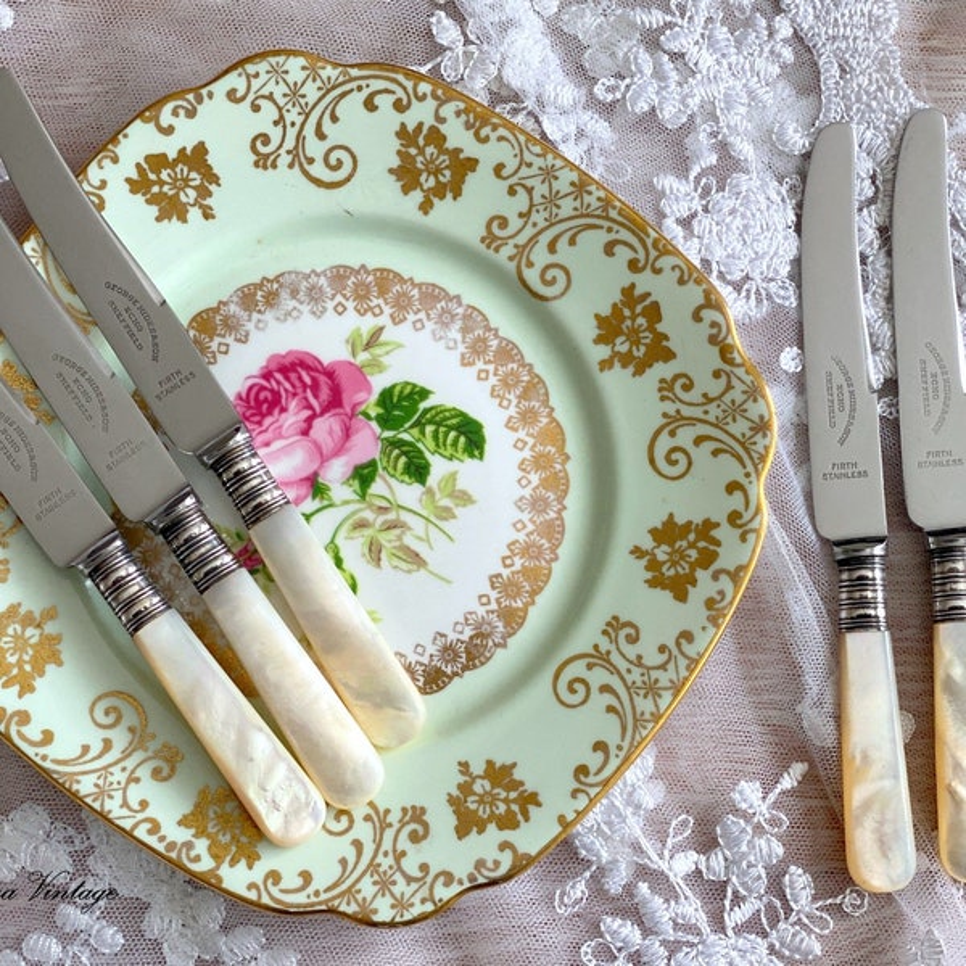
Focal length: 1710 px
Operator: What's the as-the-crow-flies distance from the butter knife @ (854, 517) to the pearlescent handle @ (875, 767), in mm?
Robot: 54mm.
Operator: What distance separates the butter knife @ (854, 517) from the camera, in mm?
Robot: 375mm.
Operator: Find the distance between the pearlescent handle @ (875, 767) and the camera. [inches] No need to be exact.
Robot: 14in.
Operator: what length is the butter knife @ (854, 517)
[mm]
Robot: 167mm.
